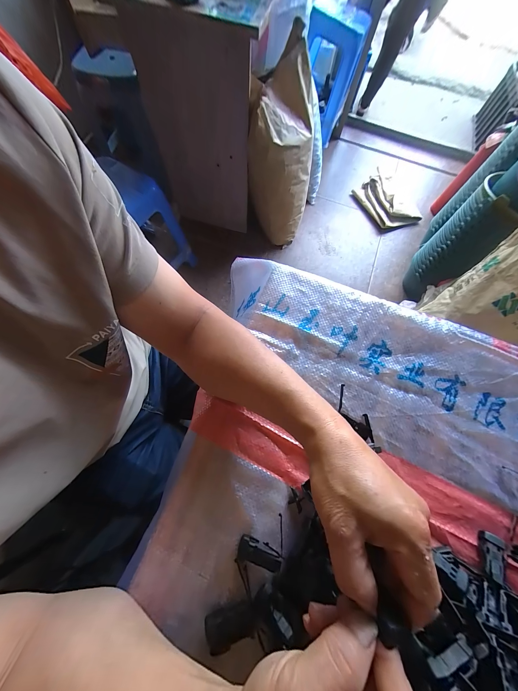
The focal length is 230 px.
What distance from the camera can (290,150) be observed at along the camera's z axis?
912mm

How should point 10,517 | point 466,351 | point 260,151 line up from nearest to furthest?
1. point 10,517
2. point 466,351
3. point 260,151

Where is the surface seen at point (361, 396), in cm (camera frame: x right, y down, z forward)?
(14.2, 7.1, 31.7)

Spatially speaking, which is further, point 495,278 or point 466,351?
point 495,278

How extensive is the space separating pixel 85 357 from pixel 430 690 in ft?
1.30

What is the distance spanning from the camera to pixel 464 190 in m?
1.06

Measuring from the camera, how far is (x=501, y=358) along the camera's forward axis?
0.34 meters

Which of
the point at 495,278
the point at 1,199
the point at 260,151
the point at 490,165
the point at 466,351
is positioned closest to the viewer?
the point at 1,199

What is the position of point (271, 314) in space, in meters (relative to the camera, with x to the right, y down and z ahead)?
(0.019, -0.047, 0.351)

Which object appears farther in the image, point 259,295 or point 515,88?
point 515,88

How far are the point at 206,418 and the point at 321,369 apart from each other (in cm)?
17.1

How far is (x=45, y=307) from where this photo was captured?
0.17 metres

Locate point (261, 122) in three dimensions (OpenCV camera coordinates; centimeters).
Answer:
(0.8, -77.2, 79.2)

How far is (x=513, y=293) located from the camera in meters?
0.63

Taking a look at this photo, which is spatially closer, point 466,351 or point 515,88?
point 466,351

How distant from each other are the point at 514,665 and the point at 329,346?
1.029 feet

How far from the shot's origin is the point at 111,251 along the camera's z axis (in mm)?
189

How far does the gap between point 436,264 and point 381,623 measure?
4.158ft

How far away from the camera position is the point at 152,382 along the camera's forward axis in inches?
16.81

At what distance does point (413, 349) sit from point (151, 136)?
135.0cm

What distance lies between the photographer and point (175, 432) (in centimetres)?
46.5

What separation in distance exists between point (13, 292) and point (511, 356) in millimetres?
568

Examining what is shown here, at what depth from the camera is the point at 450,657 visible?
0.607 ft
